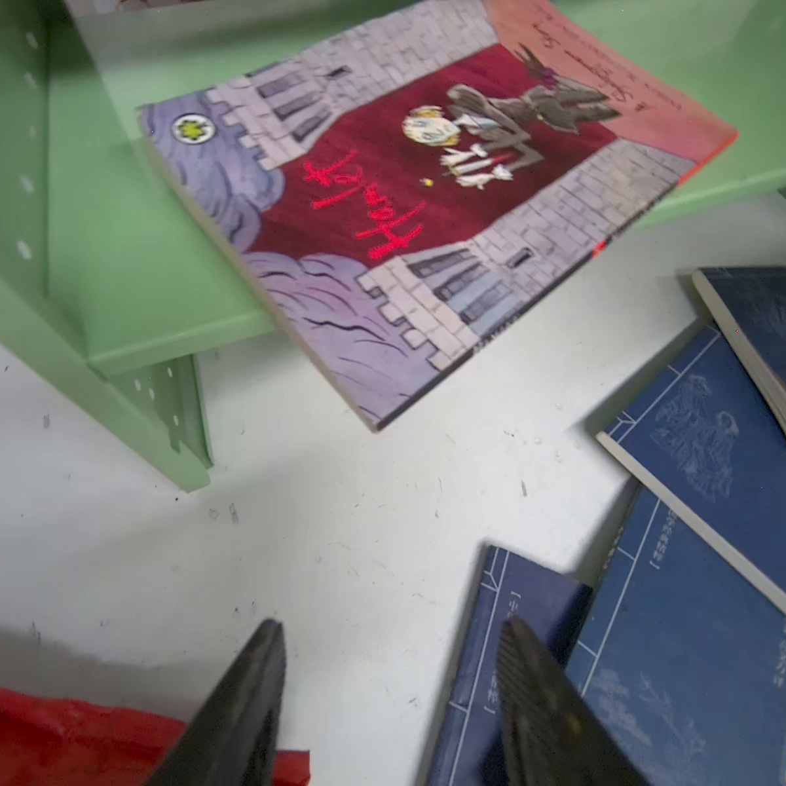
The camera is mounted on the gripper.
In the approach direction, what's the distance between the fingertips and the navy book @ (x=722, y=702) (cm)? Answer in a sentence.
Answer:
The axial distance from the jaws to the navy book @ (x=722, y=702) is 4.8cm.
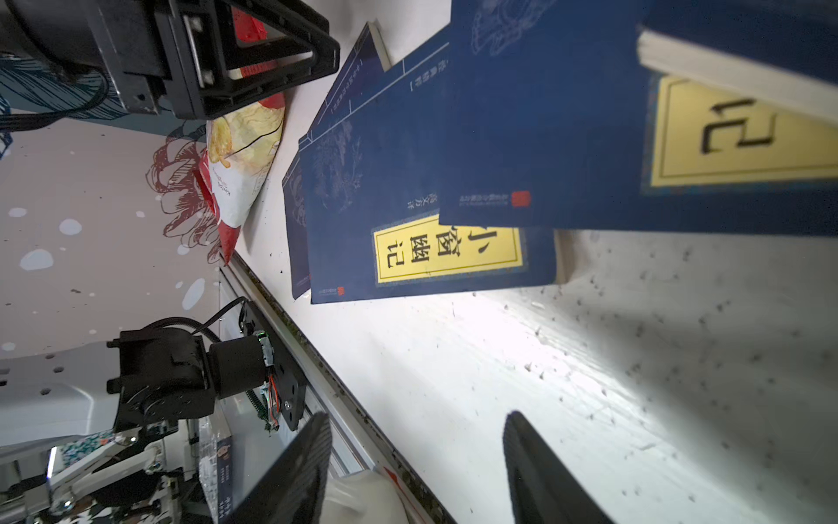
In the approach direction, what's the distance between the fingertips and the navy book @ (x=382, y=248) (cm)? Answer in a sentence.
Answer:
The axial distance from the jaws to the navy book @ (x=382, y=248) is 10.3cm.
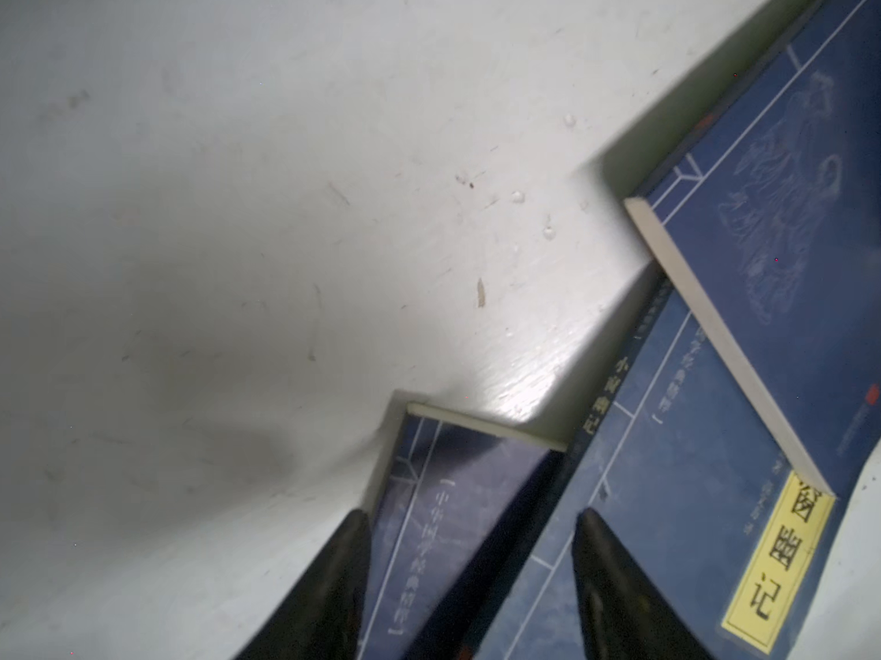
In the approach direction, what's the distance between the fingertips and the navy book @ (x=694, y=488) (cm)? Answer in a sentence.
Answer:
The axial distance from the jaws to the navy book @ (x=694, y=488) is 3.0cm.
